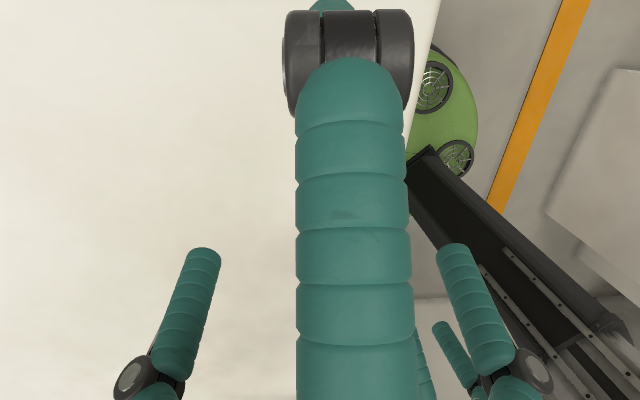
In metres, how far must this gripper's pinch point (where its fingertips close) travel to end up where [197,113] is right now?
0.159

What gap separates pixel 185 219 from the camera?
289 mm

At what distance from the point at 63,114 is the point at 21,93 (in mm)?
24

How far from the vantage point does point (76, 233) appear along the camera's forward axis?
10.96 inches

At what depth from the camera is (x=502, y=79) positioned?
1252 mm

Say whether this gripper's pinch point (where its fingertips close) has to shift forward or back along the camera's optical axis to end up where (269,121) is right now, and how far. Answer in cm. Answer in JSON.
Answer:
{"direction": "forward", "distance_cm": 13.1}

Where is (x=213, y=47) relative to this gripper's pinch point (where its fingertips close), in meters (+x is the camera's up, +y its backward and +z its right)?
(0.096, -0.100, -0.071)

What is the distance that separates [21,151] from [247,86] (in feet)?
0.510

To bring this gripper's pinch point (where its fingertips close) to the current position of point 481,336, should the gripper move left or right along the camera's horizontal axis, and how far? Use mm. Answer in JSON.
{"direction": "right", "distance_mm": 48}

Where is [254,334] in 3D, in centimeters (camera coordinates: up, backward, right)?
(-13.6, -36.8, -6.6)

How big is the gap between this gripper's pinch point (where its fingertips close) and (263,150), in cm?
15.2

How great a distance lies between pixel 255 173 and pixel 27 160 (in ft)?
0.496

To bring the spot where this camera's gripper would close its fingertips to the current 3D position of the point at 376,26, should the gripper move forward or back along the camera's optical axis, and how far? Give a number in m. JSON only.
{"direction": "back", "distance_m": 0.085}

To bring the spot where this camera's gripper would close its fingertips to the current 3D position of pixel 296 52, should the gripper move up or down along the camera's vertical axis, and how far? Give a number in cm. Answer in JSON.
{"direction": "up", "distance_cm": 1.7}

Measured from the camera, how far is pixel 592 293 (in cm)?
196.8

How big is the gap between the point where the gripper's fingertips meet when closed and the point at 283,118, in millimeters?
147

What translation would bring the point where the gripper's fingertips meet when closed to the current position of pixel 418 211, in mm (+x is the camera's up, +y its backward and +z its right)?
(-30, -790, 245)

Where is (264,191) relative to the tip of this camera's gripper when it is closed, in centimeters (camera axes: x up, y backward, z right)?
(0.6, -15.8, -4.7)

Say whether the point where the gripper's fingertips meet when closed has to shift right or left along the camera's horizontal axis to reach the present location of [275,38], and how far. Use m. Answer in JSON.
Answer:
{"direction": "left", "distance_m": 0.032}

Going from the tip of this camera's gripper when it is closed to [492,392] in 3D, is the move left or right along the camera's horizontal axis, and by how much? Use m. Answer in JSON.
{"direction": "right", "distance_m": 0.047}
